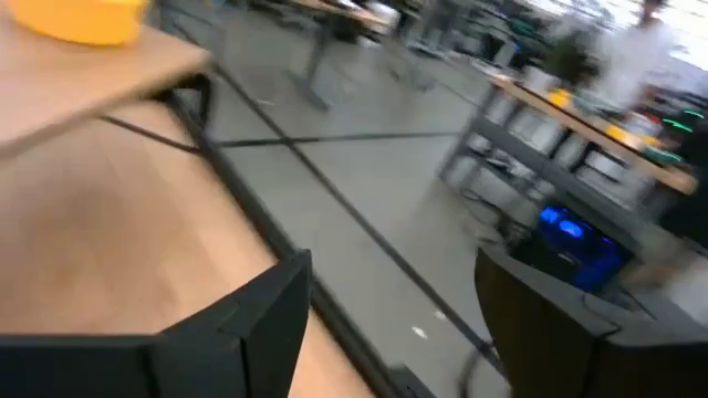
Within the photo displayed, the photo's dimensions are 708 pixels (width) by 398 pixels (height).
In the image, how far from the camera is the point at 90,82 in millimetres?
298

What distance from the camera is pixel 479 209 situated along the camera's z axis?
101.75 inches

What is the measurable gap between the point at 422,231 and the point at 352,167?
0.652m

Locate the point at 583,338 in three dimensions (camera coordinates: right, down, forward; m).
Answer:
(0.039, 0.024, 0.062)

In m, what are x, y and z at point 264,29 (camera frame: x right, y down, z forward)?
(-1.055, -1.994, 4.139)

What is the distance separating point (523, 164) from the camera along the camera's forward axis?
2309mm

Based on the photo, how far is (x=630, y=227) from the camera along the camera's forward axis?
6.271 feet

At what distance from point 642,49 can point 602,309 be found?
2861 millimetres

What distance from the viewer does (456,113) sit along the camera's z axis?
4216mm

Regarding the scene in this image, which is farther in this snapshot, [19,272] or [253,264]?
[253,264]

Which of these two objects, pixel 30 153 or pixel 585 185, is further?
pixel 585 185

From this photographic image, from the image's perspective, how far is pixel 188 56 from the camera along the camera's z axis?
0.407 meters

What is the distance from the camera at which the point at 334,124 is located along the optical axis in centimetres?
285.2

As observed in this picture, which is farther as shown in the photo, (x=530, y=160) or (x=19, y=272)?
(x=530, y=160)

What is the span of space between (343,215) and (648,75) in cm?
204.2

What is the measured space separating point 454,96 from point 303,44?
2.063 meters

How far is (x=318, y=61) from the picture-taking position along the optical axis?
293.4 cm
